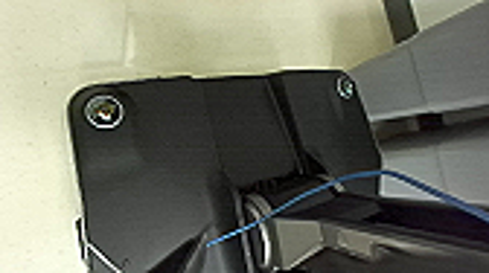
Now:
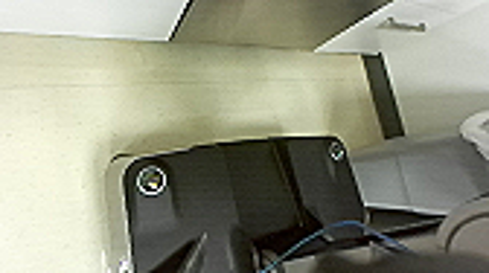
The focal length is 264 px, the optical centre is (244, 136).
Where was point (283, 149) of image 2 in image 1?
[279, 85]
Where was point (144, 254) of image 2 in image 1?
[97, 197]
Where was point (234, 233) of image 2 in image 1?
[213, 176]
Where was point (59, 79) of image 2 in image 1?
[17, 15]
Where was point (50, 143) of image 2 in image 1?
[12, 88]
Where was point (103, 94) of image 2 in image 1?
[70, 33]
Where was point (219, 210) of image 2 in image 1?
[194, 150]
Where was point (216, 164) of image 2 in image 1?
[190, 96]
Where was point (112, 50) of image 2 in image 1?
out of view
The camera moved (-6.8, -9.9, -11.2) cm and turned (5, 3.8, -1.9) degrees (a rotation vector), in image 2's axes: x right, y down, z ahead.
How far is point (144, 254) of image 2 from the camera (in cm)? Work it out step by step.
Match in image 1: (97, 197)
Lens distortion: small
Corrected for the turn = (97, 197) rotated by (-5, -3.8, 1.9) degrees = (67, 219)
Disparity in x = 67 - 144 = -77 px
Pixels from centre = 67 - 244 = -177 px
Depth = (focal length * move right - pixels from centre * move ahead) / disparity = (264 * (-6.8) - (-177) * (-11.2)) / (-77) = (-1795.2 - 1982.4) / (-77) = -3777.6 / (-77) = 49.1 cm
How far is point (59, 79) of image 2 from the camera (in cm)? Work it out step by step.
Match in image 1: (17, 15)
Lens distortion: small
Corrected for the turn = (17, 15) rotated by (-5, -3.8, 1.9) degrees = (-2, 28)
Disparity in x = -2 - 59 = -61 px
Pixels from centre = -2 - 244 = -246 px
Depth = (focal length * move right - pixels from centre * move ahead) / disparity = (264 * (-6.8) - (-246) * (-11.2)) / (-61) = (-1795.2 - 2755.2) / (-61) = -4550.4 / (-61) = 74.6 cm
